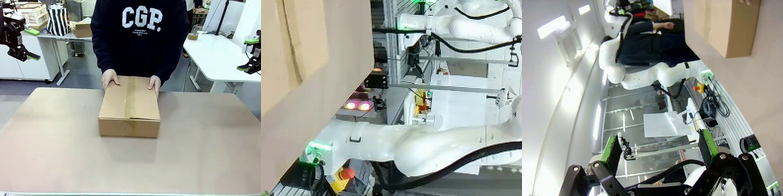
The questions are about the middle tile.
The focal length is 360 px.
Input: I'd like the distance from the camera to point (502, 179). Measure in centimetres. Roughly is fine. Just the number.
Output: 386
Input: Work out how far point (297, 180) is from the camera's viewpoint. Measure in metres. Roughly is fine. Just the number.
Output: 0.95
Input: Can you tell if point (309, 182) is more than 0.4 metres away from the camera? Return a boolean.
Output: True
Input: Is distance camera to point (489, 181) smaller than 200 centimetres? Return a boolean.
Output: False
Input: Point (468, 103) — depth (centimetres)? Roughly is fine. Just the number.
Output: 215
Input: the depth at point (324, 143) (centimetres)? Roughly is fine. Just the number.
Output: 102
